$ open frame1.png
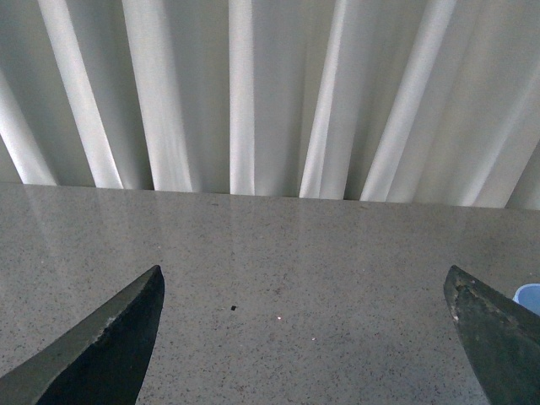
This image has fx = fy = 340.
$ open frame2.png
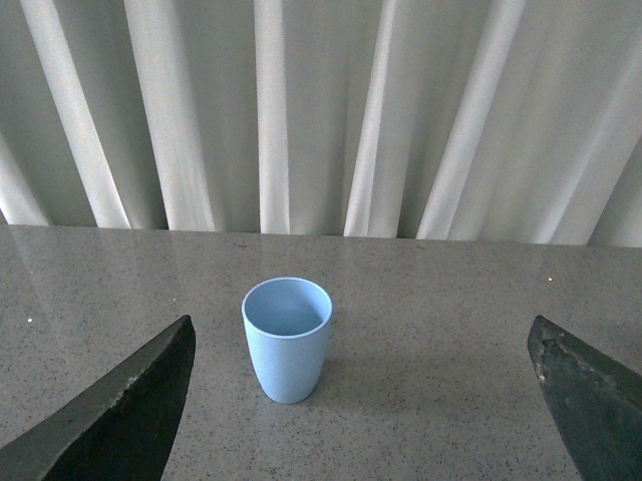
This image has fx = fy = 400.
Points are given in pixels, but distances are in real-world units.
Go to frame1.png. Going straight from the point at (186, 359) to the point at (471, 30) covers 584mm.
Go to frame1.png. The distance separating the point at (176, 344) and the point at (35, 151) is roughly 498mm.
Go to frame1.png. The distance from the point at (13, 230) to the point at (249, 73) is 462mm.
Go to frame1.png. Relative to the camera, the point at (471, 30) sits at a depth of 487mm.
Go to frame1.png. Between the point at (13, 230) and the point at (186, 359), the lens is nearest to the point at (186, 359).
